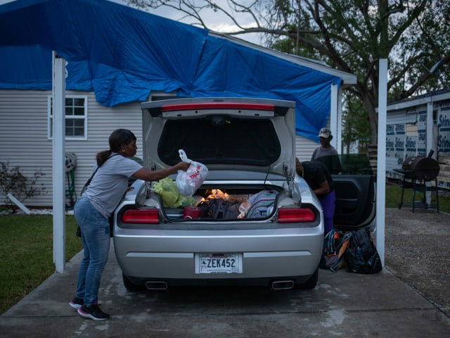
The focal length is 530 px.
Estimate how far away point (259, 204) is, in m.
5.195
